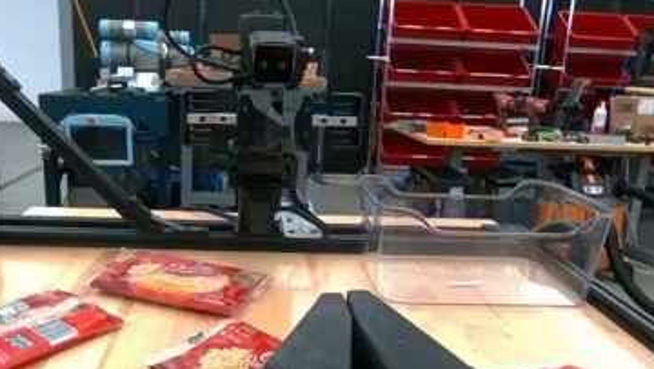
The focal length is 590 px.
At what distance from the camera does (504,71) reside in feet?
13.544

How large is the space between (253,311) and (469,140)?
2843 millimetres

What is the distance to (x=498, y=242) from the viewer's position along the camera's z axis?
63.4cm

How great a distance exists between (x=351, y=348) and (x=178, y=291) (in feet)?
1.722

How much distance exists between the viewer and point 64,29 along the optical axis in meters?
4.850

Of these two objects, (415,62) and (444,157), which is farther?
(415,62)

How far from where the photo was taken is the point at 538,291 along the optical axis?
0.653m

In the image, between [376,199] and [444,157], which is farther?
[444,157]

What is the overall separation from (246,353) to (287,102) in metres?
0.247

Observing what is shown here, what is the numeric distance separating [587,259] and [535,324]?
0.118 metres

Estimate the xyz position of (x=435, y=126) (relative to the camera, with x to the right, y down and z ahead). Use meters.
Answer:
(0.624, -0.336, 3.510)

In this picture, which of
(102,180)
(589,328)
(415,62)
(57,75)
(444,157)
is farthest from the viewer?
(57,75)

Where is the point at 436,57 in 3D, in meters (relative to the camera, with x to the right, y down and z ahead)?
(0.733, -0.855, 4.077)

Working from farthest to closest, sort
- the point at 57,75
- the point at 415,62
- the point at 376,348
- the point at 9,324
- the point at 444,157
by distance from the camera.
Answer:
the point at 57,75, the point at 415,62, the point at 444,157, the point at 9,324, the point at 376,348

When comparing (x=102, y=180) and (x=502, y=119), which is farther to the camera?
(x=502, y=119)

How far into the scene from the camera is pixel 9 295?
0.568 m

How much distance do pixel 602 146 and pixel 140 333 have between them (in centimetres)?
324.5

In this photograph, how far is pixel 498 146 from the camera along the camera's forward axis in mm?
3231

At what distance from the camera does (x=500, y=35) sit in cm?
409.3

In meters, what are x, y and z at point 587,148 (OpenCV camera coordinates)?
(1.389, -0.190, 3.254)

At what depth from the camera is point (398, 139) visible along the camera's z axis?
3.863 meters

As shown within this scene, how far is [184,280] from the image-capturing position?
604mm

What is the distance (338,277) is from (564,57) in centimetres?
396.8
